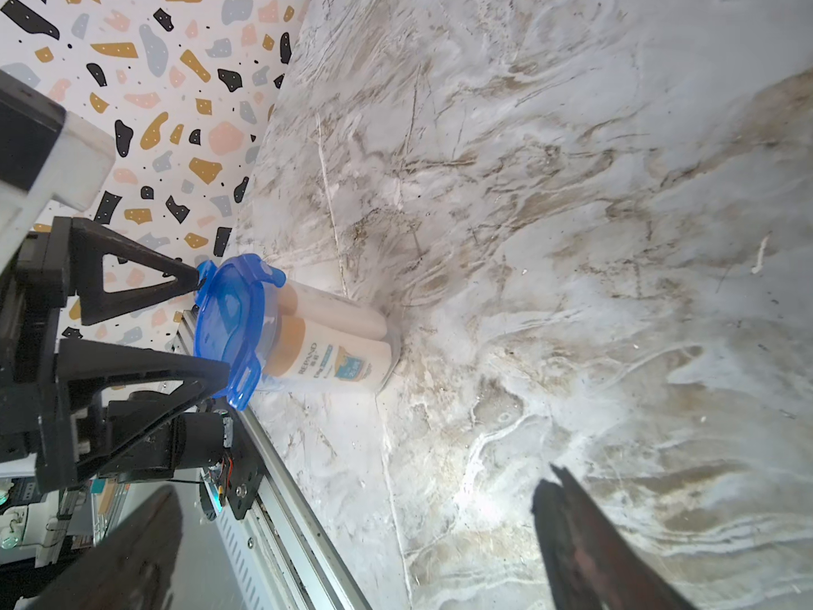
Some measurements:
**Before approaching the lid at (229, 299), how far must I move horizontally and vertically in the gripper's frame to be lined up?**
left 3.4 inches, then down 1.1 inches

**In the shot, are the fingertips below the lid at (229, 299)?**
yes

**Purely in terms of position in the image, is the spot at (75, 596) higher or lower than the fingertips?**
lower

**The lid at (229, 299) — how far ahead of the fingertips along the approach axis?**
about 6.2 inches

